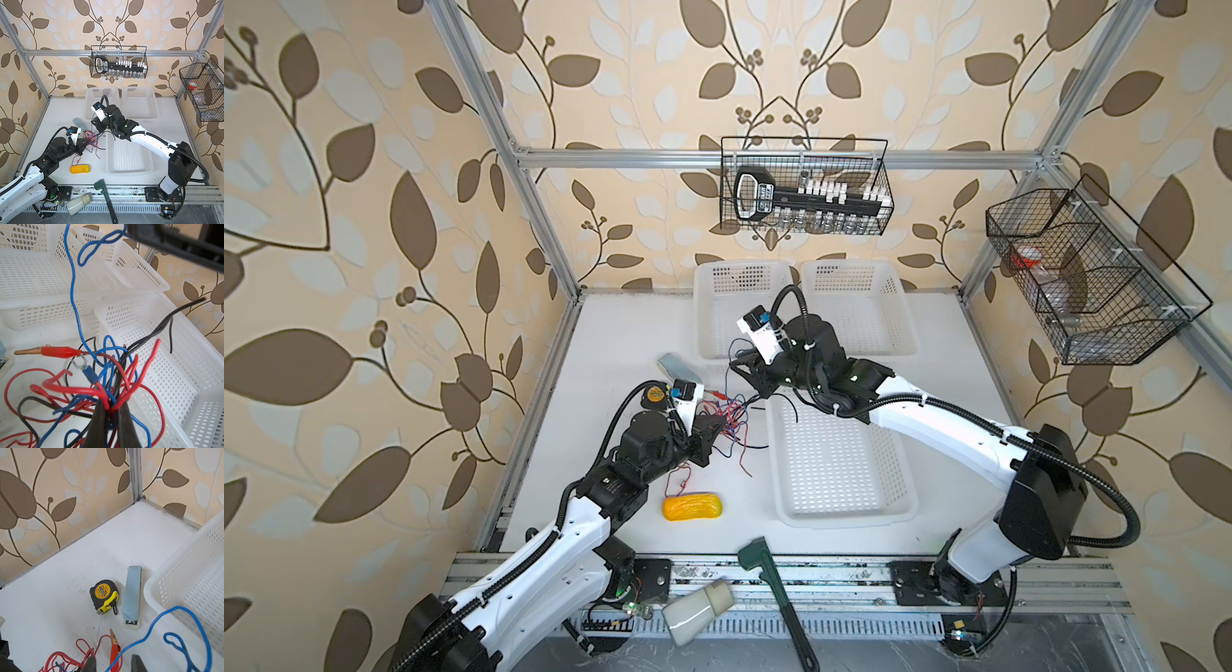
**What's the distance between the gripper's fingertips and the blue stapler at column 132, row 593 (metres)?**
Measured at the fingertips, my distance to the blue stapler at column 132, row 593 is 0.248 metres.

**Before grasping the yellow tape measure at column 104, row 594, should you move the gripper right? Answer yes or no.**
no

